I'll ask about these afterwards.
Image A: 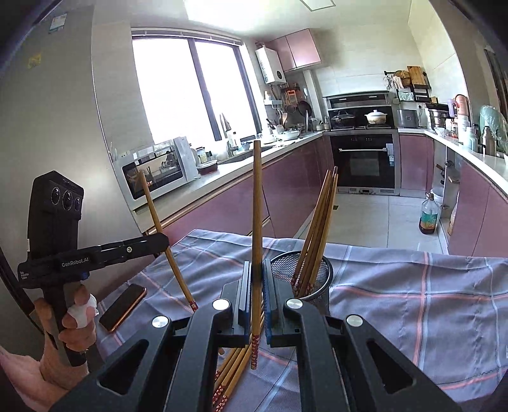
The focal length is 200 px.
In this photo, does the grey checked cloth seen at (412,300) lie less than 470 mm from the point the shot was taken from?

yes

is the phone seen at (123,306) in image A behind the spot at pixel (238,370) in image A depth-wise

yes

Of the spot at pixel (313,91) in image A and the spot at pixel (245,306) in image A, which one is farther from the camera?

the spot at pixel (313,91) in image A

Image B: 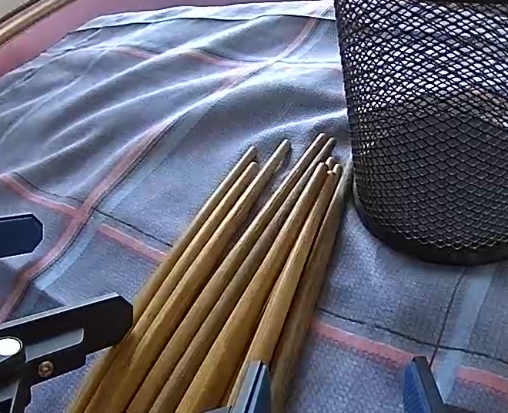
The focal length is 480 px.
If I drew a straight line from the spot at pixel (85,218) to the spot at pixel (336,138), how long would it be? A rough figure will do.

124 mm

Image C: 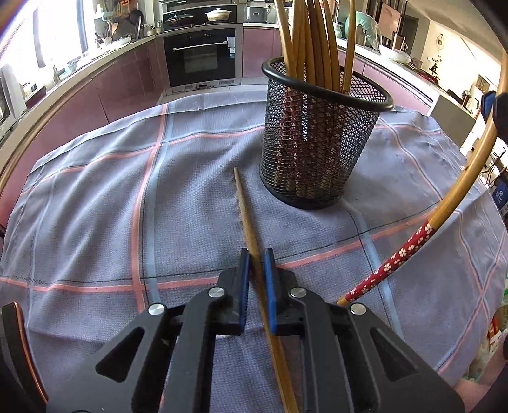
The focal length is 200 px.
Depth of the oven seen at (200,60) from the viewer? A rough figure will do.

1652 mm

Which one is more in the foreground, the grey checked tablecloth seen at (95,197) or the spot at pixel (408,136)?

the grey checked tablecloth seen at (95,197)

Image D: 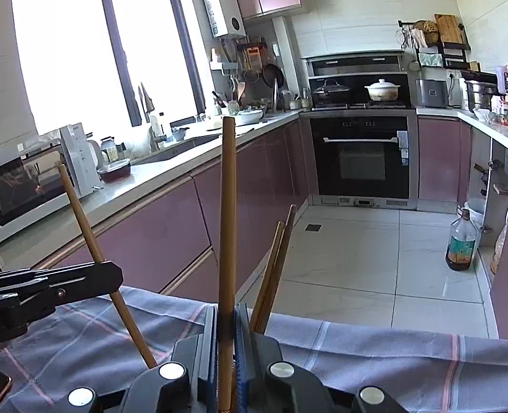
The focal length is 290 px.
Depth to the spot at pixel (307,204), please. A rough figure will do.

2511 mm

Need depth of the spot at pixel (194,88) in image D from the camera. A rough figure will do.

2264 mm

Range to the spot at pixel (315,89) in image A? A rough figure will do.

2206 mm

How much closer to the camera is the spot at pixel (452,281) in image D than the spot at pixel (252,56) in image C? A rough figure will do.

416 mm

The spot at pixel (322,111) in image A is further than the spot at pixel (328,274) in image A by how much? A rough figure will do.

2133 mm

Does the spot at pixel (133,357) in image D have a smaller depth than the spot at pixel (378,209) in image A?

yes

